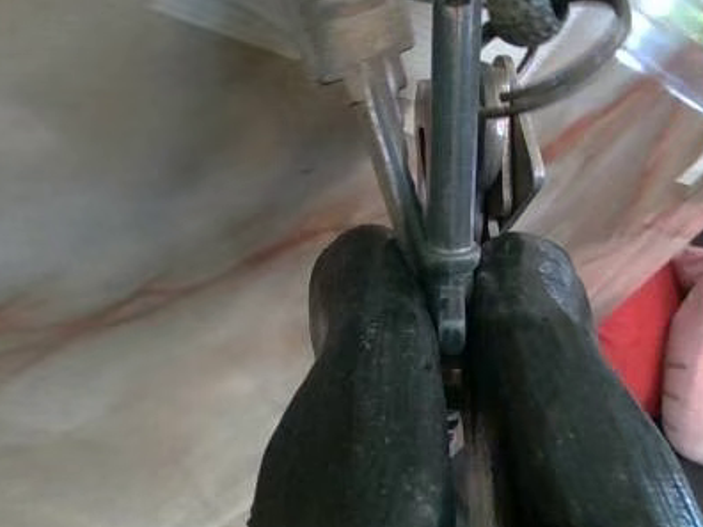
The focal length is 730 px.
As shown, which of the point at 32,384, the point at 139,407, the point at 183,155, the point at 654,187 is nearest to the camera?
the point at 183,155

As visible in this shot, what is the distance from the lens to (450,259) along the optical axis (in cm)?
8.3

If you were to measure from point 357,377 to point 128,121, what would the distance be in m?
0.047

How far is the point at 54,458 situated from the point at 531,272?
10.4 centimetres

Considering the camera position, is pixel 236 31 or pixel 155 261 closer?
pixel 236 31

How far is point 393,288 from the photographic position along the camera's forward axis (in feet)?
0.261

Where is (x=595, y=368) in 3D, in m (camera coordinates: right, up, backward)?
(0.023, -0.010, -0.067)

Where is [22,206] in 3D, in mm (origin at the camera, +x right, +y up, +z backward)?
(-41, 7, -92)

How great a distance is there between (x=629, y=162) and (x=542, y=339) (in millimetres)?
220

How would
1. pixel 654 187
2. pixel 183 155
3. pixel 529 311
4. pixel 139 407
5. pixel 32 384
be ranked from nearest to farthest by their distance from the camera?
pixel 529 311
pixel 183 155
pixel 32 384
pixel 139 407
pixel 654 187

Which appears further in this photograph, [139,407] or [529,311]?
[139,407]

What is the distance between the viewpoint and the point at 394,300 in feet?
0.253

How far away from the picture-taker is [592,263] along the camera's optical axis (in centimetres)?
36.3

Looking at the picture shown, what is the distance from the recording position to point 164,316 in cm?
12.8

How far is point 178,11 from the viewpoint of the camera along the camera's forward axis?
83 mm

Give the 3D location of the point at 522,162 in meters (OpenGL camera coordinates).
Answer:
(0.023, 0.014, -0.096)

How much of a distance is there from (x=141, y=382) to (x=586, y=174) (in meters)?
0.172

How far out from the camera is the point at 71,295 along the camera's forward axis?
0.109 meters

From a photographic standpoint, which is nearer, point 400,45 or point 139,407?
point 400,45

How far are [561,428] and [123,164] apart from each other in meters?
0.064

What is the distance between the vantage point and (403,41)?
82 mm

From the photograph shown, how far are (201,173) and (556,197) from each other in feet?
0.557

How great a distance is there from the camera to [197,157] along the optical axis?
101mm
